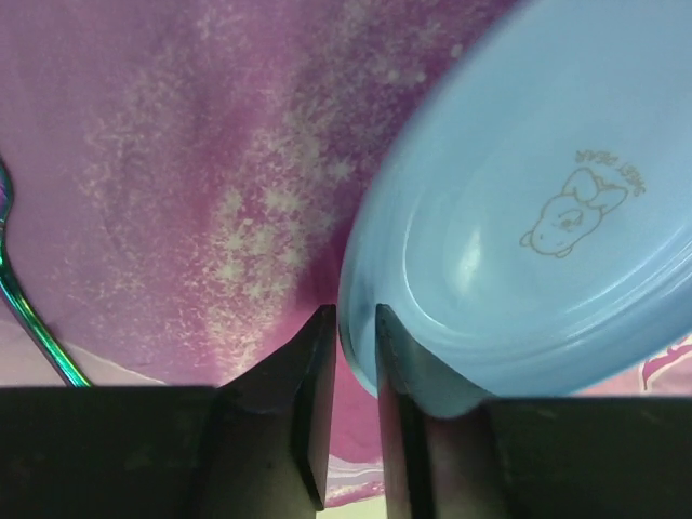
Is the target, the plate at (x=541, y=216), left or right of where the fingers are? Right, as far as I can tell.
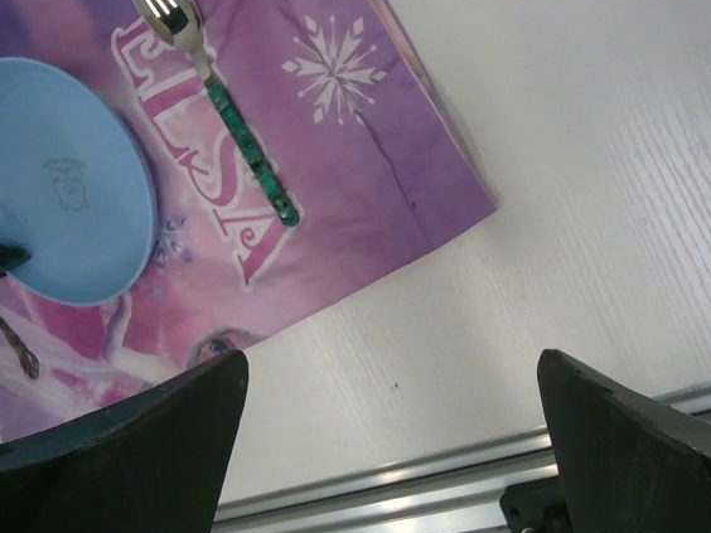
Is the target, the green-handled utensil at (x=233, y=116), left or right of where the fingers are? Left, as far as I can tell.
